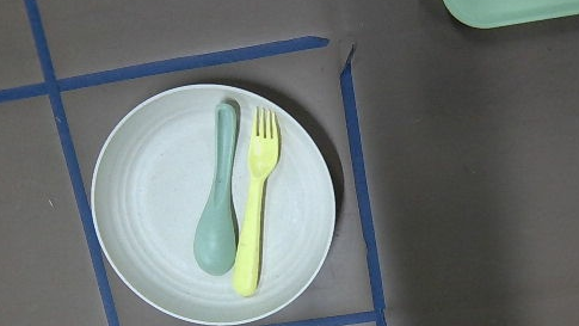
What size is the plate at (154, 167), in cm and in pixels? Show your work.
True size: about 20.1 cm
Opposite edges: (92, 204), (334, 204)
Size in the image = 334 - 92 = 242 px
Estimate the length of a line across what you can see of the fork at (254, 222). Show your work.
True size: about 16.3 cm
Opposite edges: (245, 295), (269, 109)
Size in the image = sqrt((269 - 245)^2 + (295 - 109)^2) = 188 px
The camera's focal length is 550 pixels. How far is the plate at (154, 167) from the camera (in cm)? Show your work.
Distance from the camera = focal length * true size / size in the image = 550 * 20.1 / 242 = 45.7 cm
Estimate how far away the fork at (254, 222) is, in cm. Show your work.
Distance from the camera = focal length * true size / size in the image = 550 * 16.3 / 188 = 47.7 cm
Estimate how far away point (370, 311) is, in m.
0.491
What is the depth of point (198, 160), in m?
0.470
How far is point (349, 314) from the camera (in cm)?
49.3
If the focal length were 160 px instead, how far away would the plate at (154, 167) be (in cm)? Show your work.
Distance from the camera = focal length * true size / size in the image = 160 * 20.1 / 242 = 13.3 cm
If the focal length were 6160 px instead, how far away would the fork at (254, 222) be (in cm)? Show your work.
Distance from the camera = focal length * true size / size in the image = 6160 * 16.3 / 188 = 534.1 cm
